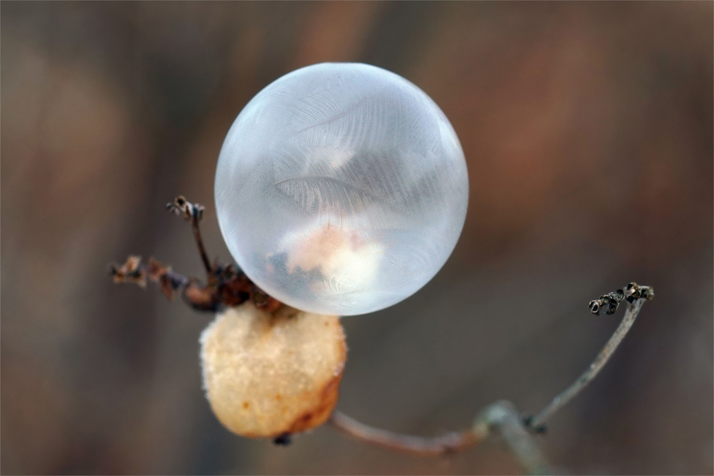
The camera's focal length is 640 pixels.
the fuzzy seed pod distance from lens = 5.5 cm
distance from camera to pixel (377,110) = 4.6 cm
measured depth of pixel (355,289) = 4.8 cm
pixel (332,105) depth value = 4.6 cm
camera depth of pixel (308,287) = 4.8 cm
